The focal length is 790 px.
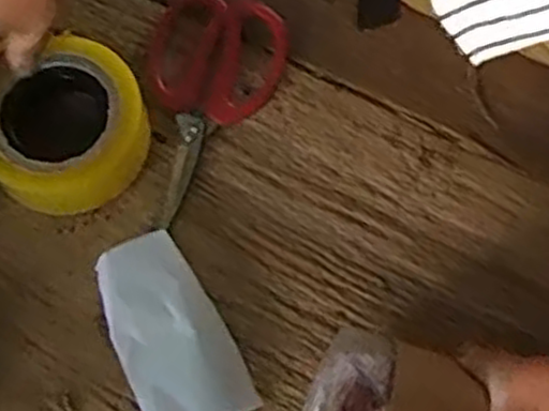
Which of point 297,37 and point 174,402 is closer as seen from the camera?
point 174,402

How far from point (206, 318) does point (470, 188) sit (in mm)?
204

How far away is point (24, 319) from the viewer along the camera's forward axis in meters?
0.515

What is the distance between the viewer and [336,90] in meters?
0.584

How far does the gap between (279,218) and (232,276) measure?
53mm

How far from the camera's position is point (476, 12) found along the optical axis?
449 mm

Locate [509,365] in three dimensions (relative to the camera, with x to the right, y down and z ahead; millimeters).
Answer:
(119, 81, 402)

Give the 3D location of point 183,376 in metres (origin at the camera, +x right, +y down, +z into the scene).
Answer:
(-0.055, 0.104, 0.479)

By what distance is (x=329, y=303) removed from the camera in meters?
0.520

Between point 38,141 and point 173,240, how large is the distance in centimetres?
11.7

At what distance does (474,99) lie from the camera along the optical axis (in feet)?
1.900

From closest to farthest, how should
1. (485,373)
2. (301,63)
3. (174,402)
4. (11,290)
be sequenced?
1. (485,373)
2. (174,402)
3. (11,290)
4. (301,63)

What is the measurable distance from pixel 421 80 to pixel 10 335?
34.1 centimetres

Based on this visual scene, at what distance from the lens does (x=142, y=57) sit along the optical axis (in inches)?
22.99

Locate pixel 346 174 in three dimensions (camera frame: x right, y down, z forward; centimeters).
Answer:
(5.1, -2.1, 55.7)

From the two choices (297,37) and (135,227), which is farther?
(297,37)

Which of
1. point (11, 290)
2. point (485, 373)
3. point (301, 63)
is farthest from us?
point (301, 63)

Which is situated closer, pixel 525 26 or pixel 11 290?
pixel 525 26

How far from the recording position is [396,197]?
1.810ft

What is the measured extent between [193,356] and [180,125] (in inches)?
6.54

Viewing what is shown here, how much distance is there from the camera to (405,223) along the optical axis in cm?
54.4

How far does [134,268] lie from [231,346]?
3.13 inches

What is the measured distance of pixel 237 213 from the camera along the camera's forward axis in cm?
54.1
